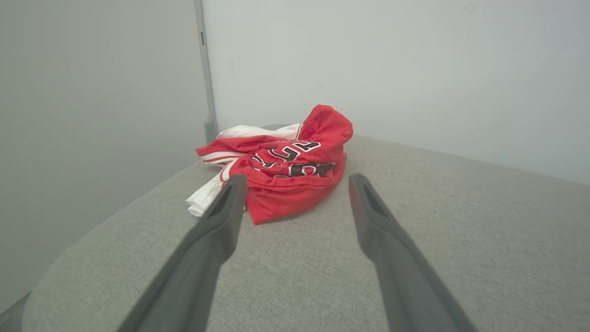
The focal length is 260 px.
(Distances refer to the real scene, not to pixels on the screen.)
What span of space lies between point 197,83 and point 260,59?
9.26 inches

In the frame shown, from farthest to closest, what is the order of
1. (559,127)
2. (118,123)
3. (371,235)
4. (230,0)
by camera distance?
(230,0), (118,123), (559,127), (371,235)

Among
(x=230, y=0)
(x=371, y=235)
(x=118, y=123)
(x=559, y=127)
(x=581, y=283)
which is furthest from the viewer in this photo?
(x=230, y=0)

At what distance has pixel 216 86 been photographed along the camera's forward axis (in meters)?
0.91

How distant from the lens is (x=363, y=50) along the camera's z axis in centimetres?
63.7

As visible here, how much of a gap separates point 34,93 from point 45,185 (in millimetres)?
190

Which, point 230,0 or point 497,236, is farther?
point 230,0

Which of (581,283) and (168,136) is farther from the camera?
(168,136)

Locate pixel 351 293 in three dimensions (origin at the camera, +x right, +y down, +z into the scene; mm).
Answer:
(50, 112, 223)

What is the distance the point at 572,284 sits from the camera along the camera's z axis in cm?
21.4

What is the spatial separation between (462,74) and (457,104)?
0.07 m

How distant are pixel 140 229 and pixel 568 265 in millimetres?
460

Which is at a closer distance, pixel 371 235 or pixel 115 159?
pixel 371 235

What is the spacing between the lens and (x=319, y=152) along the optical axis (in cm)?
31.5

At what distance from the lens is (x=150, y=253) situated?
272 millimetres

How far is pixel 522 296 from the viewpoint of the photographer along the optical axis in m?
0.21

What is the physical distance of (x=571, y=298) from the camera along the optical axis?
0.20m

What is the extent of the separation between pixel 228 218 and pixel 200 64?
34.84 inches

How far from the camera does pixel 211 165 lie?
42.5cm

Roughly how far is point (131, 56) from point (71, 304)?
59.9 centimetres

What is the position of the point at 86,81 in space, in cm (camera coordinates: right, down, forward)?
(-45.8, -18.6, 56.3)

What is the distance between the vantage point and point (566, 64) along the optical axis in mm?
463

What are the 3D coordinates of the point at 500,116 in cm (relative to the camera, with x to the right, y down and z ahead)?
(47.1, -11.3, 55.6)
